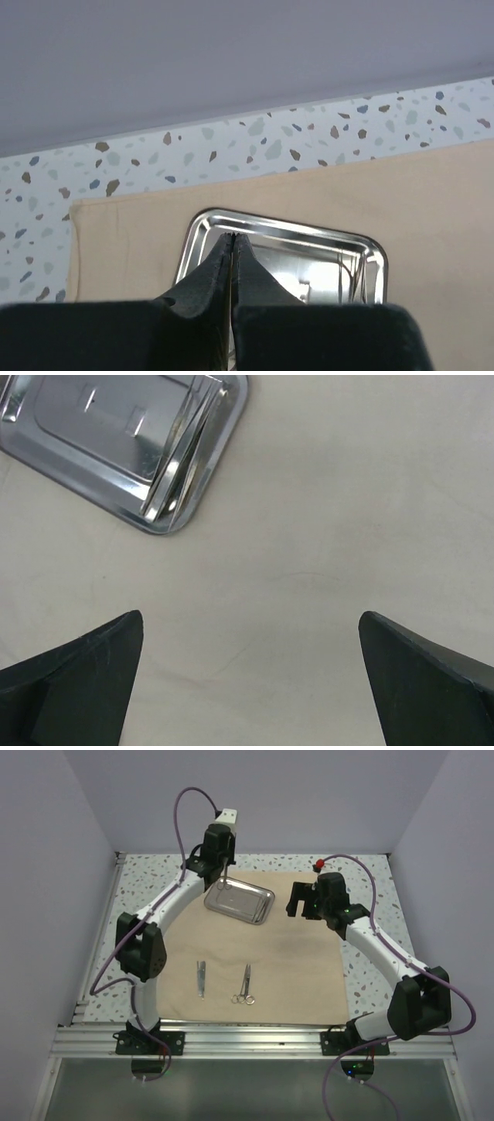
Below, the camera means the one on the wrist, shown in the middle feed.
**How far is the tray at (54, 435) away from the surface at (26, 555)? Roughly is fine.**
I'd say 12cm.

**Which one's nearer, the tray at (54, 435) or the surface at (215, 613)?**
the surface at (215, 613)

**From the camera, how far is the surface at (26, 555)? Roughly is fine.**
That's 37cm.

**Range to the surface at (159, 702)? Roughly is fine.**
It's roughly 33cm from the lens.

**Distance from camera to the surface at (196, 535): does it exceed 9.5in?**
Yep

